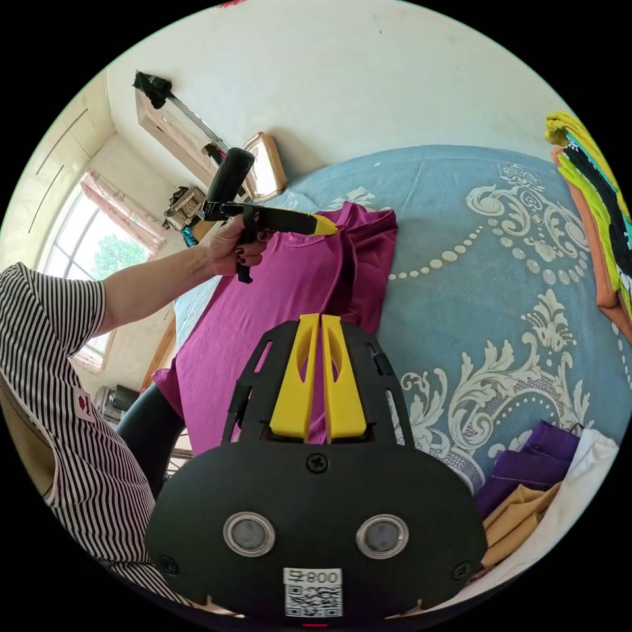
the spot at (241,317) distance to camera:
0.46 meters
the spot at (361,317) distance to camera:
0.26 meters
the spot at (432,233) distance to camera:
0.27 meters
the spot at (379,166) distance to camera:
0.49 meters
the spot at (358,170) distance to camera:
0.56 meters
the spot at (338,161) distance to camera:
0.77 meters
